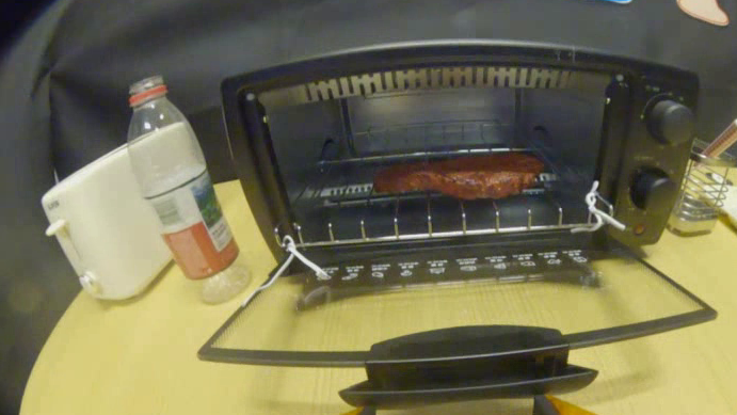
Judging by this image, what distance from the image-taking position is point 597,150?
0.712 ft

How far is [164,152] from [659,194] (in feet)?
1.289

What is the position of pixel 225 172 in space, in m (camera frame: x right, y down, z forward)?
(-0.282, -0.085, 0.627)

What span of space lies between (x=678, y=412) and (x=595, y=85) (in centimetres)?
26.1

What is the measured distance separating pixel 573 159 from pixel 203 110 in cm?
59.3

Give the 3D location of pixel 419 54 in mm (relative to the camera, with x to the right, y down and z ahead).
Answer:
(26, -108, 190)

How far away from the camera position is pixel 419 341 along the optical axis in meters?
0.137

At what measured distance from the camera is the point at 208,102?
21.68 inches

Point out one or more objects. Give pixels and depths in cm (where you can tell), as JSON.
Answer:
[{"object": "bottle", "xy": [180, 187], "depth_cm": 25.0}, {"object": "food", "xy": [458, 175]}, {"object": "wire rack", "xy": [431, 213]}, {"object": "table", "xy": [132, 389]}, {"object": "wire holder", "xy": [704, 187]}, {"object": "oven door", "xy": [458, 309], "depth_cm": 23.8}]

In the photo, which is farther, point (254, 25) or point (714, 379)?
point (254, 25)

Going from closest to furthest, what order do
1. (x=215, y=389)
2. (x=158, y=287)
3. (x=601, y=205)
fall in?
(x=215, y=389)
(x=601, y=205)
(x=158, y=287)

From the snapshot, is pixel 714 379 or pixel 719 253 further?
pixel 719 253

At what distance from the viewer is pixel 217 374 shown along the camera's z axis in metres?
0.218

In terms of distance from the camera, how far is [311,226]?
0.312 metres

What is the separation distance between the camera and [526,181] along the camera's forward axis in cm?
31.6

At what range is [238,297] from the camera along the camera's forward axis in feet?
1.024

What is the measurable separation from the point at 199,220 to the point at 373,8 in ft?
1.461

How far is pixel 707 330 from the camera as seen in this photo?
146 mm
